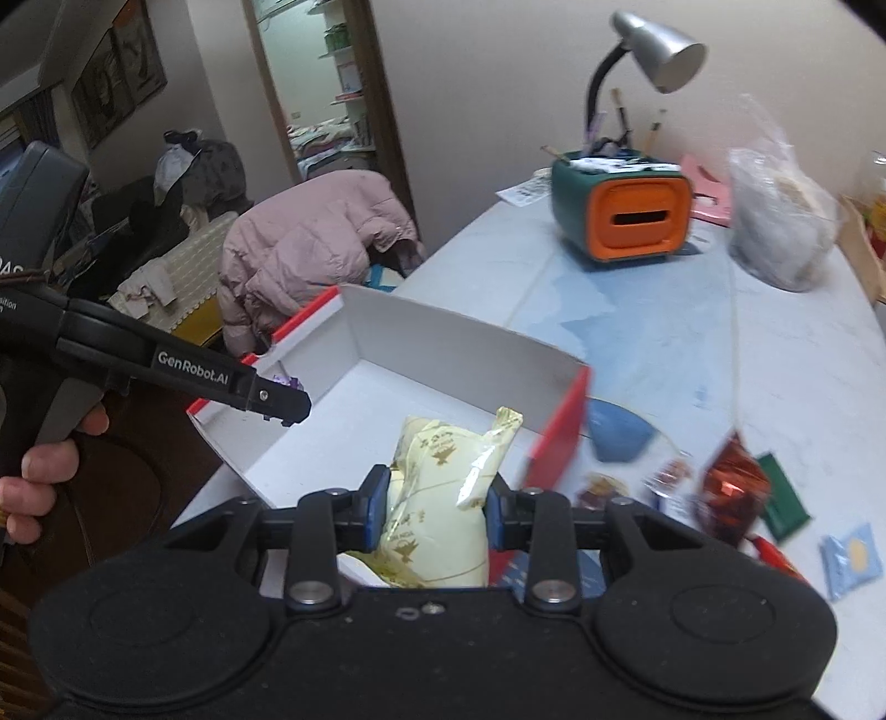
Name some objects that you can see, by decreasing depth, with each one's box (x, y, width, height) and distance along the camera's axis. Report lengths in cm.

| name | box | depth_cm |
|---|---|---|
| pink jacket | [218, 170, 207, 187] | 93.8 |
| pink plastic object | [680, 154, 52, 73] | 65.1 |
| red and white box | [189, 286, 401, 221] | 48.7 |
| brown foil snack packet | [698, 431, 73, 116] | 23.2 |

